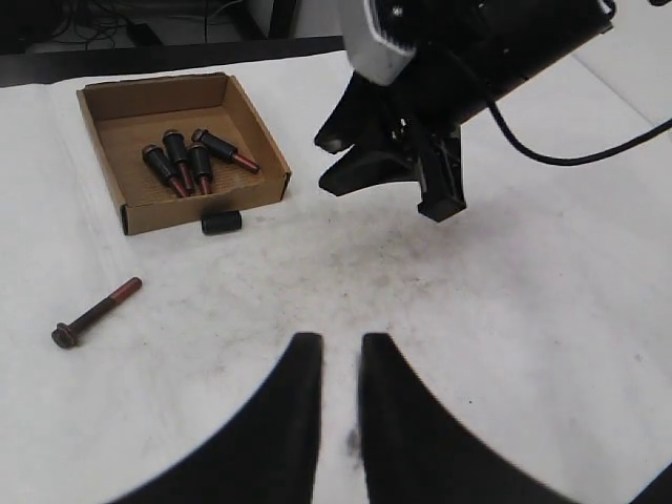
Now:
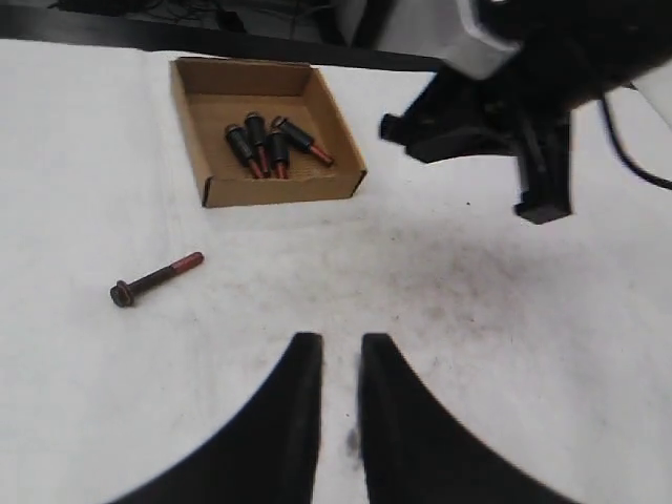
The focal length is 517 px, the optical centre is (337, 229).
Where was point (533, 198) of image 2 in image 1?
moved
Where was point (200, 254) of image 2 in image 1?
[137, 279]
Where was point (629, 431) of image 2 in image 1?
[580, 348]
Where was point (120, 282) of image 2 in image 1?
[60, 325]
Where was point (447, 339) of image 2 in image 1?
[397, 304]
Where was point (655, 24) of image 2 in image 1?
moved
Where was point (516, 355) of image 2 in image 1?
[464, 303]
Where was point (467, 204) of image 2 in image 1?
hidden
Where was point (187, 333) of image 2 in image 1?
[139, 358]
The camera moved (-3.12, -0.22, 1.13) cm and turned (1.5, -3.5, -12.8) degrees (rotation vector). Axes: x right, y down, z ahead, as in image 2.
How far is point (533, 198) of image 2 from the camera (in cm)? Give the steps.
Same point in image 1: it moved, so can't triangulate
Depth ~ 25.7 cm
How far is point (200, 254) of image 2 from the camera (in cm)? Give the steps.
Same point in image 1: (137, 279)
Lens distortion: small
Corrected for the turn = (137, 279) rotated by (-1.5, 3.5, 12.8) degrees = (165, 250)
Parallax in x = 165 - 200 = -35 px
Pixels from centre = 165 - 337 = -172 px
Depth = (focal length * move right - pixels from centre * move ahead) / parallax = (517 * (-3.12) - (-172) * 1.13) / (-35) = (-1613.04 - (-194.36)) / (-35) = -1418.68 / (-35) = 40.5 cm
